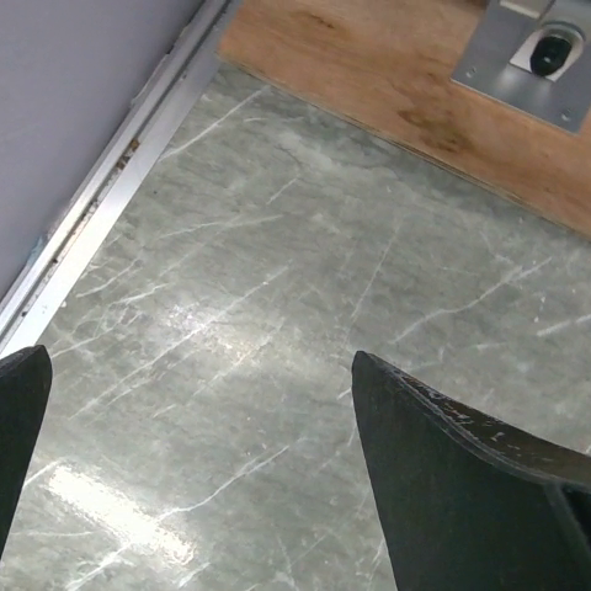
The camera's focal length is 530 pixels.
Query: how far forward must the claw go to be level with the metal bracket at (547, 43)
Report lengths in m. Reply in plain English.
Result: 0.277 m or so.
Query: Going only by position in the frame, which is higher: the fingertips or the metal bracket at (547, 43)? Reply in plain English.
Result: The metal bracket at (547, 43) is higher in the frame.
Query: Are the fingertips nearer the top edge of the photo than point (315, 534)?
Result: Yes.
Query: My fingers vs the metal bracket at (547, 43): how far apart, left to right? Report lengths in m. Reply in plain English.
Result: 0.223 m to the right, approximately.
